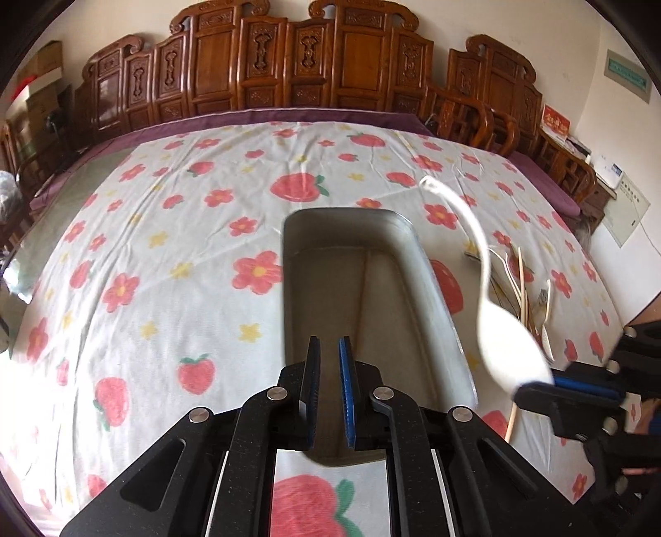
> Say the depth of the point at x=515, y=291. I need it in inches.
Around 9.9 inches.
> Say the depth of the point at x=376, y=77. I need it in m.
I'd say 0.888 metres.
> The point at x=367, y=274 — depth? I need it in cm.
The point at x=367, y=274 sits about 25.5 centimetres away.
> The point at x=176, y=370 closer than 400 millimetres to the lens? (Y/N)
Y
